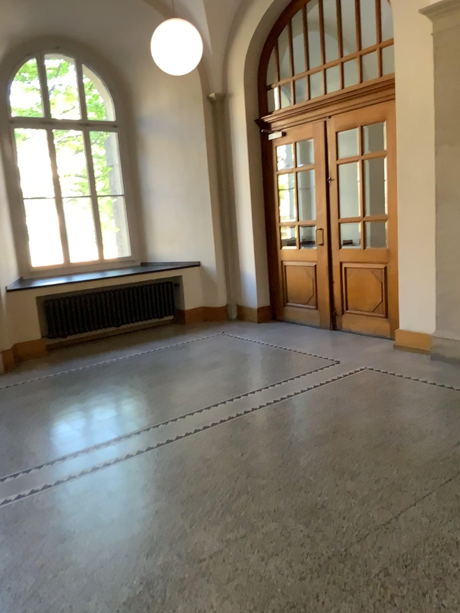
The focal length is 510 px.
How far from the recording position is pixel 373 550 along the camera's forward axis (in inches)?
92.3

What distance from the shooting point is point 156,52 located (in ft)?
15.6

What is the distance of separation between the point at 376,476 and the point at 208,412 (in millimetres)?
1593

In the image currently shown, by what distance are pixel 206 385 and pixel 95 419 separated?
1104mm

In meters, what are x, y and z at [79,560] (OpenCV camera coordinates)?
(-0.71, 1.24, 2.43)

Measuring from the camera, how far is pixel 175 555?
2416 millimetres

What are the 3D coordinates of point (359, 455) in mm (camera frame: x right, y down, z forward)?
(831, 990, 3248)

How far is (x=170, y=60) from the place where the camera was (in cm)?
475

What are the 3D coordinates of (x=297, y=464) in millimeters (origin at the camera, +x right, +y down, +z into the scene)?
(427, 1032, 3191)

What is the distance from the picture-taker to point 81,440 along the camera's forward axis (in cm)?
377

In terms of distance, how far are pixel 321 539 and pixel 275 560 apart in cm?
27

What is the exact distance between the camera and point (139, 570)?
234cm

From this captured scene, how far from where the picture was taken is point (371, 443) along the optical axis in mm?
3400

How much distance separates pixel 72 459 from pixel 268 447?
1340 millimetres

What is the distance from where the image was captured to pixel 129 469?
329cm

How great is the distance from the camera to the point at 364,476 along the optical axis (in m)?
2.98
